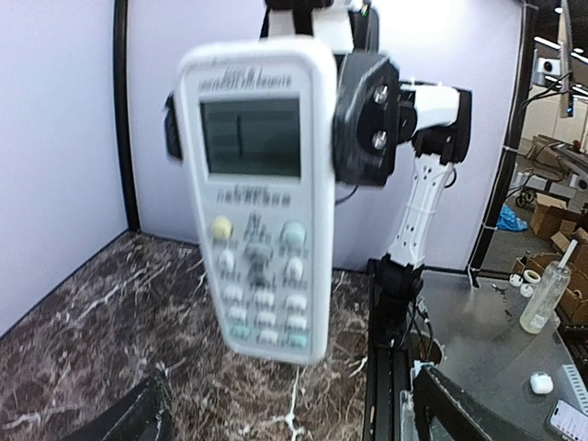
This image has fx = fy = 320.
What width must the gripper clear to close on the white remote control at column 255, row 100? Use a full sentence. Measured across, the white remote control at column 255, row 100 comes to 4.7cm.
